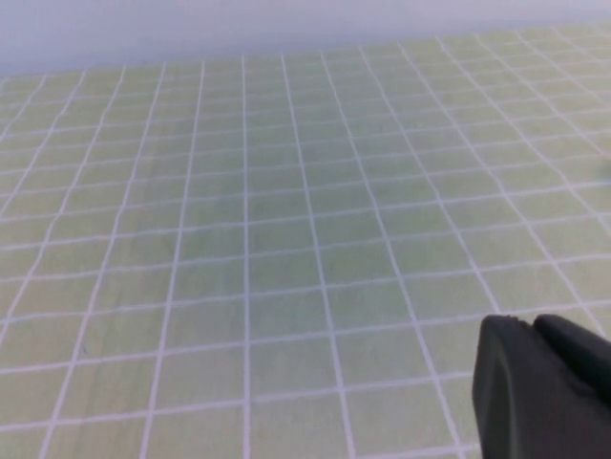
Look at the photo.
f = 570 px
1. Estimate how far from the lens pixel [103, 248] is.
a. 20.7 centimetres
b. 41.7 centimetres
b. 41.7 centimetres
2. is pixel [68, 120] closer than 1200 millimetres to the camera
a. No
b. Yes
b. Yes
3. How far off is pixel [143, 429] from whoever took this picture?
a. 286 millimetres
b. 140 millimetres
a. 286 millimetres
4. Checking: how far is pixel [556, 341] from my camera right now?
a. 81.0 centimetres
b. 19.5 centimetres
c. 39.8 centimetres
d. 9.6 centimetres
d. 9.6 centimetres
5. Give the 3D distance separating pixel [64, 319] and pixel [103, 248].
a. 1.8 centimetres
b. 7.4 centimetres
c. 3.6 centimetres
b. 7.4 centimetres
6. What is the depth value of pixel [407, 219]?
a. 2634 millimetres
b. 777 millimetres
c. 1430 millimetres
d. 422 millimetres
d. 422 millimetres
